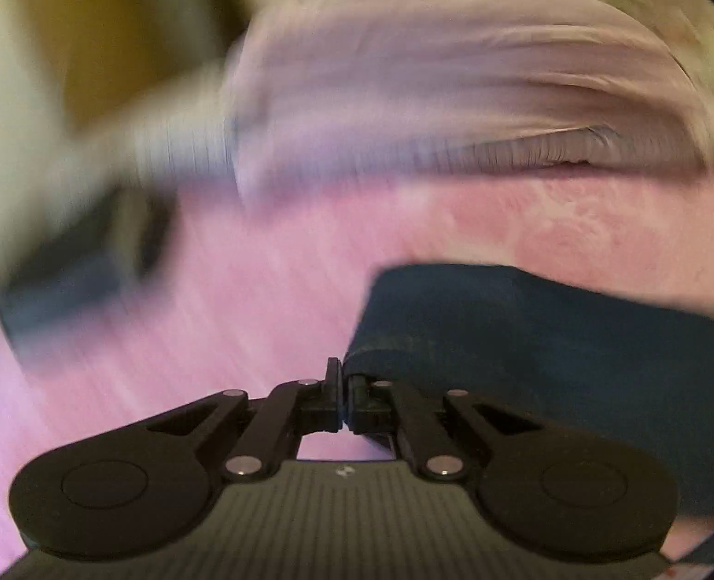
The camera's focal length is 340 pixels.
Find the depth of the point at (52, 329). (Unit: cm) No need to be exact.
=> Its depth is about 36 centimetres.
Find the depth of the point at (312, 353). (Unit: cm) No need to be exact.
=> Its depth is about 31 centimetres.
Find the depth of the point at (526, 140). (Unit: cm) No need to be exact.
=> Its depth is about 41 centimetres.
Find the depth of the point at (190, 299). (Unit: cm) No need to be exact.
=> Its depth is about 39 centimetres.
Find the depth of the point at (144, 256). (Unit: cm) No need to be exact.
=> Its depth is about 41 centimetres.
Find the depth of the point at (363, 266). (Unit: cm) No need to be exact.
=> Its depth is about 37 centimetres.
